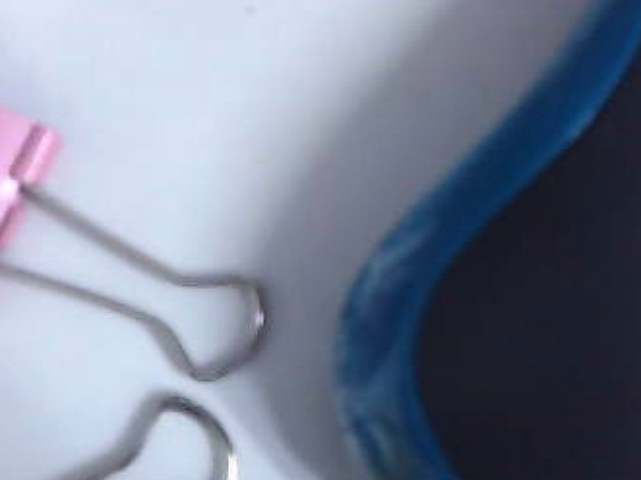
Quick one: depth of the spot at pixel (x=425, y=41)? (Unit: mm)
112
Quick one: depth of the spot at pixel (x=461, y=324)? (Unit: mm)
82
Quick one: depth of the spot at pixel (x=97, y=225)? (Unit: mm)
109
Quick one: depth of the spot at pixel (x=91, y=130)? (Unit: mm)
110
